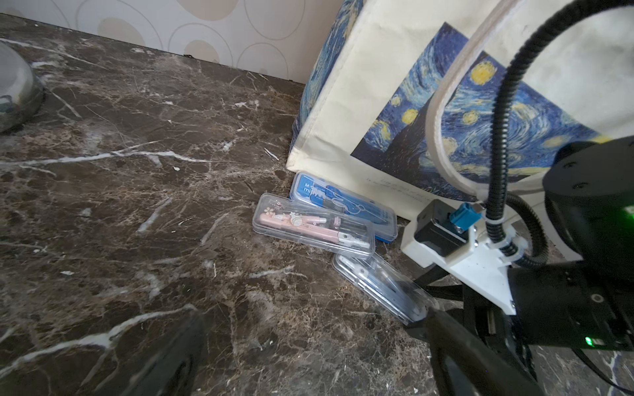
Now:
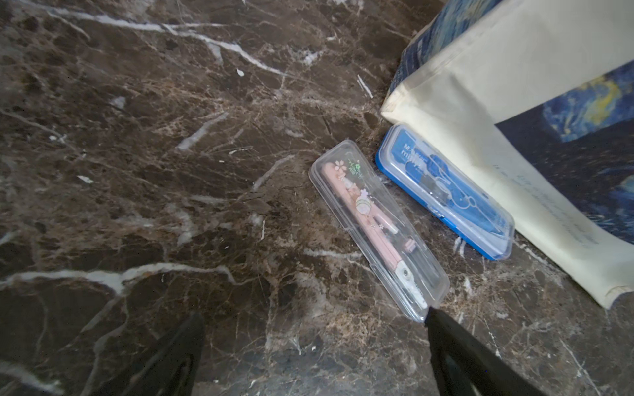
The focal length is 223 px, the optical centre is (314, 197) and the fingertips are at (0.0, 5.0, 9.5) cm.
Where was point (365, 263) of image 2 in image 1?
[298, 271]
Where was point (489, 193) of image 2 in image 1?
[373, 198]
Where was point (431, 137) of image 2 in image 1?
[325, 174]
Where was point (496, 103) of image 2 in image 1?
[344, 143]
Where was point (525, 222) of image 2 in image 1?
[402, 209]
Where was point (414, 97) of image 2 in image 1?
[305, 153]
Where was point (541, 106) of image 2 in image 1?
[363, 139]
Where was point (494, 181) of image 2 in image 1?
[373, 190]
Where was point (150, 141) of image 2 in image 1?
[115, 232]
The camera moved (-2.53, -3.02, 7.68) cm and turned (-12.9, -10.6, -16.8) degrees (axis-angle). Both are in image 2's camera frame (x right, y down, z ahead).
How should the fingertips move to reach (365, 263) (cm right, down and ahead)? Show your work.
In image 1: (298, 271)
Lens distortion: small
Without the rotation = (298, 271) rotated by (12.9, 10.6, 16.8) degrees = (326, 217)
Disparity in y = 217 - 263 = -46 px
Pixels from centre = 217 - 197 = 20 px
Depth = (focal length * move down - pixels from centre * move ahead) / disparity = (223 * (-3.02) - 20 * 7.68) / (-46) = (-673.46 - 153.6) / (-46) = -827.06 / (-46) = 18.0 cm
Right of the camera ~ 4.2 cm
Down from the camera ~ 5.0 cm
From the fingertips = (right, down, depth) - fingertips = (4.2, 5.0, 18.0) - (0.0, 5.0, 9.5) = (4.2, 0.0, 8.5) cm
Between the fingers? no
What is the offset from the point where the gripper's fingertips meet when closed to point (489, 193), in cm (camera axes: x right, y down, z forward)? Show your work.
In image 1: (373, 198)
Lens distortion: small
Without the rotation = (373, 198) rotated by (12.9, 10.6, 16.8) degrees = (425, 171)
Disparity in x = 425 - 489 = -64 px
Pixels from centre = 425 - 314 = 111 px
Depth = (focal length * move right - pixels from centre * move ahead) / disparity = (223 * (-2.53) - 111 * 7.68) / (-64) = (-564.19 - 852.48) / (-64) = -1416.67 / (-64) = 22.1 cm
Right of the camera = (x - centre x) * depth / focal length = (489 - 314) * 22.1 / 223 = 17.3 cm
Down from the camera = (y - centre y) * depth / focal length = (193 - 197) * 22.1 / 223 = -0.4 cm
From the fingertips = (right, down, depth) - fingertips = (17.3, -0.4, 22.1) - (0.0, 5.0, 9.5) = (17.3, -5.4, 12.6) cm
Between the fingers? no
